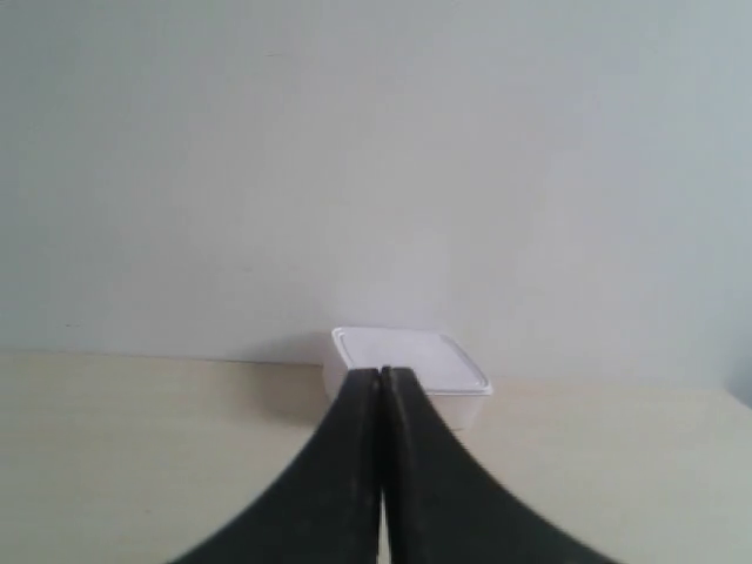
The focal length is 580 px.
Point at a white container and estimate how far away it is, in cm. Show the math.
Location: (458, 388)
Opposite edges: (327, 352), (492, 392)
Size in pixels = sqrt((492 - 327)^2 + (392 - 352)^2) = 170 px
Physical size ≈ 19.8 cm
Depth = focal length * physical size / size in pixels = 580 * 19.8 / 170 = 67.6 cm
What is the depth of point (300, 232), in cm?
64.0
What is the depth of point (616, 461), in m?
0.720
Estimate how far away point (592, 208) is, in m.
0.733
